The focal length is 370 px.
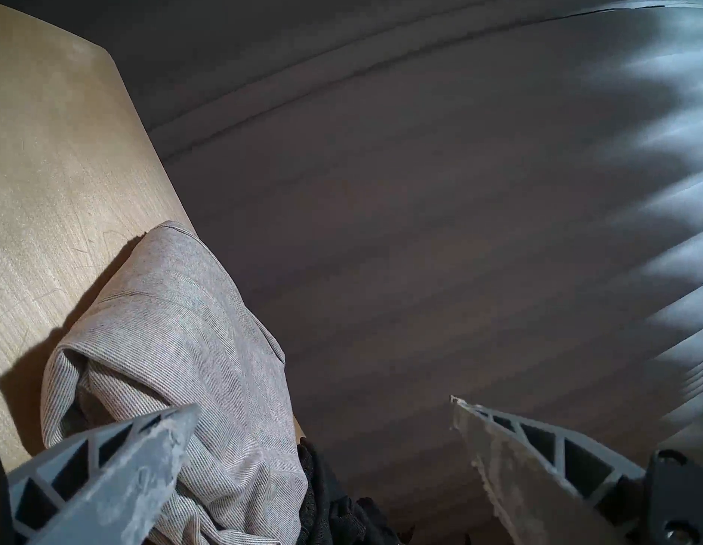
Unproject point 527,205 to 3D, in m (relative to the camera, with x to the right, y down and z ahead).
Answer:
(0.518, -0.203, 1.073)

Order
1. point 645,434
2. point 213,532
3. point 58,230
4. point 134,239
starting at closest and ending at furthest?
point 213,532, point 58,230, point 134,239, point 645,434

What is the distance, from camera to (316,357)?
3.626 ft

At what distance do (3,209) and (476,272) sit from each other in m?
1.090

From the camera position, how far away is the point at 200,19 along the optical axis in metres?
0.812

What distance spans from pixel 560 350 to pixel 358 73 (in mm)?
1085

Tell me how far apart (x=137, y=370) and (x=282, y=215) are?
85.6 centimetres

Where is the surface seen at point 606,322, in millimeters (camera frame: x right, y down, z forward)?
(907, 163, 1226)

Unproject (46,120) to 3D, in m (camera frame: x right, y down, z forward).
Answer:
(-0.237, -0.124, 0.248)

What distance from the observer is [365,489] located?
4.205 ft

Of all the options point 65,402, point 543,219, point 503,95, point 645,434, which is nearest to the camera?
point 65,402

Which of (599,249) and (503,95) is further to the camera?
(599,249)

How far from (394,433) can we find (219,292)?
1.100 metres

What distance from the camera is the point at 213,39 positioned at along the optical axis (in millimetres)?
831

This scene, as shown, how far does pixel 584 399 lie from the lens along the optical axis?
1304mm

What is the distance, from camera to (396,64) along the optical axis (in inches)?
36.11

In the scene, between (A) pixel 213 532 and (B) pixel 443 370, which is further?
(B) pixel 443 370

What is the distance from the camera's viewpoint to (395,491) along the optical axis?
4.278ft

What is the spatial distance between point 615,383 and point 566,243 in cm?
65.9

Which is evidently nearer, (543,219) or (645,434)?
(543,219)

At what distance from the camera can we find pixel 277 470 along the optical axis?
0.244m

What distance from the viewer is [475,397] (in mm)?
1222

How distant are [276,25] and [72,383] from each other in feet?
3.123
